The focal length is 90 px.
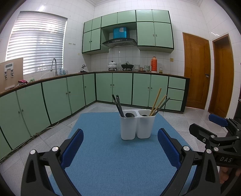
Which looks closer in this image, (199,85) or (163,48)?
(163,48)

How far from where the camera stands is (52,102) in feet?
3.738

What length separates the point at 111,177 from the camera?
21.5 cm

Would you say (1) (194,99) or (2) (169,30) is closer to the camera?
(2) (169,30)

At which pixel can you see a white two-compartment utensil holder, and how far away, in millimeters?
(137,125), 379 millimeters

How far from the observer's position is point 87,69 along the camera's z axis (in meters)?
2.481

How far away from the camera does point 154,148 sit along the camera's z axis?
13.17 inches

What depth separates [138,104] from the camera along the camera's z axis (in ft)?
6.429

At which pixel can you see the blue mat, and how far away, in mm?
(114,158), 294 mm

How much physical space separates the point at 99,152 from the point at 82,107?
1.674 m

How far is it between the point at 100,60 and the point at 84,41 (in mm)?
767

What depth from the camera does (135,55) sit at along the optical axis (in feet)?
6.939

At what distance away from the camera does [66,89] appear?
137.6 centimetres

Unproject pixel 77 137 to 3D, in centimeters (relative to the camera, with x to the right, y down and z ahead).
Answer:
(-4.6, 3.7, 8.6)

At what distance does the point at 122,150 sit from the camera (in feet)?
1.085

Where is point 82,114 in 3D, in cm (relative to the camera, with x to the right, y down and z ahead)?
(-26.9, 8.0, 61.1)

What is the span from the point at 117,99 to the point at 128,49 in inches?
89.95

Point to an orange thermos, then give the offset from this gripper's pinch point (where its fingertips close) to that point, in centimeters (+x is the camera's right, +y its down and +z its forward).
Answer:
(153,64), offset (65.2, -79.0, 149.3)

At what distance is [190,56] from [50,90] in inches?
117.94

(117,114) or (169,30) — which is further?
(169,30)

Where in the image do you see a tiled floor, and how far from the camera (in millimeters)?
(180,120), 1441 millimeters
